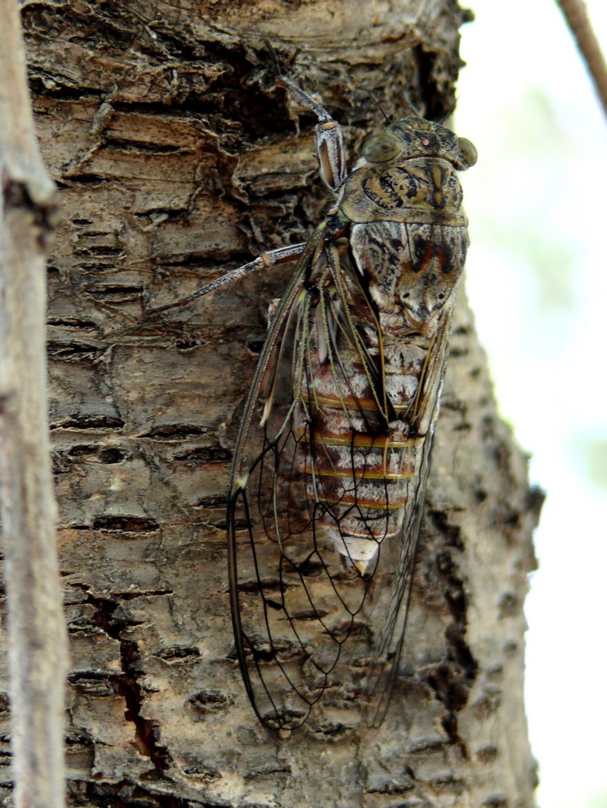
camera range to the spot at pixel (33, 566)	2.1 inches
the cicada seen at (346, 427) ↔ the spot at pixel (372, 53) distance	0.9 inches
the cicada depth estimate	3.2 inches
